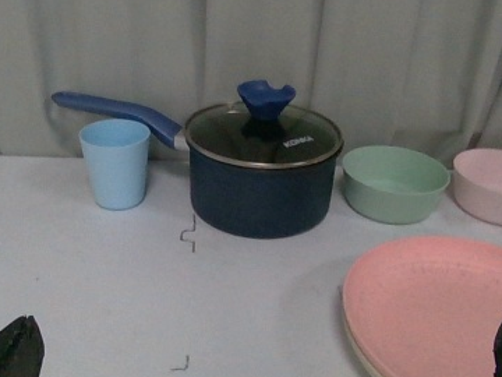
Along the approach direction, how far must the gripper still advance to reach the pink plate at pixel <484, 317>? 28.5 centimeters
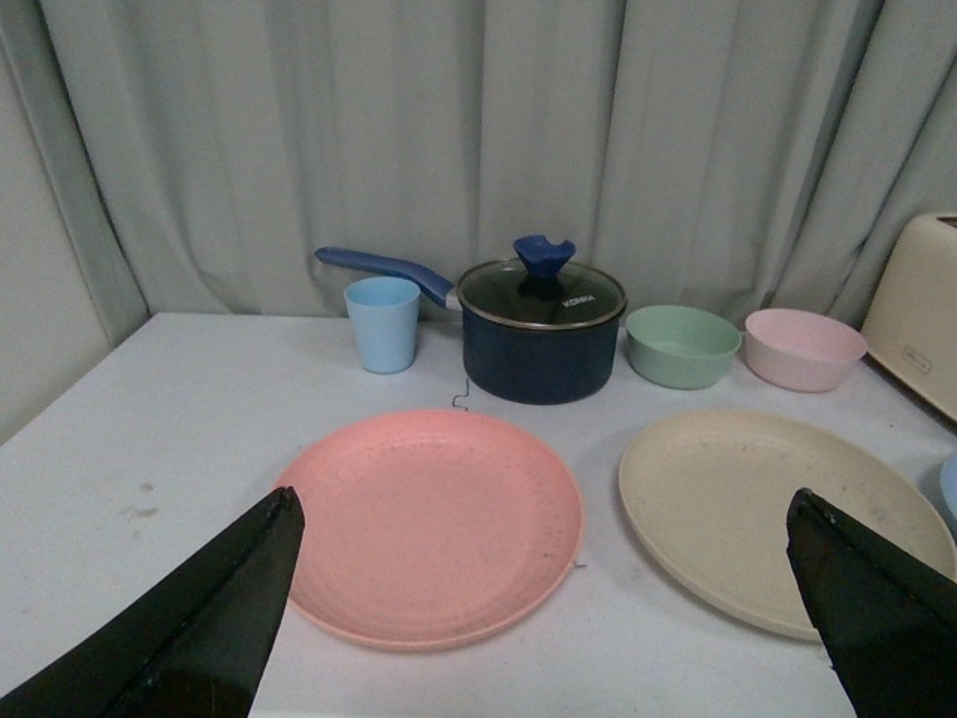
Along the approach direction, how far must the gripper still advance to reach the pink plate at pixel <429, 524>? 24.9 centimeters
